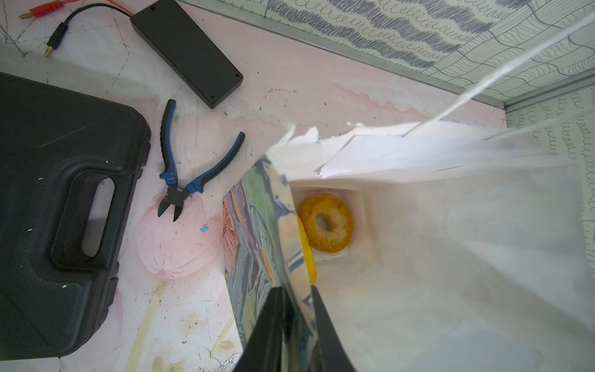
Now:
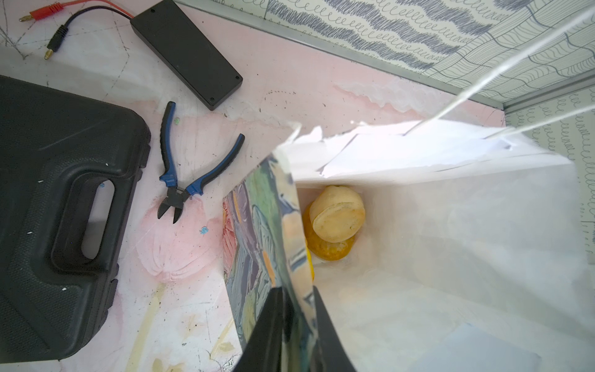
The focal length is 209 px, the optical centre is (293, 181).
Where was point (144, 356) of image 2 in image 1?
[144, 353]
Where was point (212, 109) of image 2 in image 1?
[212, 107]
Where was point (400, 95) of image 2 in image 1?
[400, 94]
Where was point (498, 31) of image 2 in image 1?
[499, 29]
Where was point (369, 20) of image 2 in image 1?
[370, 19]
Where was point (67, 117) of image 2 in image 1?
[67, 114]
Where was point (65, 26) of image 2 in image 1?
[65, 23]
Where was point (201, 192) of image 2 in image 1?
[201, 191]
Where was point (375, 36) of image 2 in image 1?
[375, 34]
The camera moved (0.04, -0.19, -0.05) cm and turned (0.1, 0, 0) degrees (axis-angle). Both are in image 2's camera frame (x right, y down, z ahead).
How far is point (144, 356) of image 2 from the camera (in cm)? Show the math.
Match in image 1: (144, 353)
Lens distortion: small, but non-square pixels can throw off triangulation
Depth: about 25.2 cm
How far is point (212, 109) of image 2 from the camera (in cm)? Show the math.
Match in image 1: (212, 107)
Lens distortion: small
Without the rotation = (212, 107) rotated by (-0.1, 0, 0) degrees = (212, 107)
Parallax in y = 107 - 109 = -2 px, too small to triangulate
Depth: about 31.1 cm
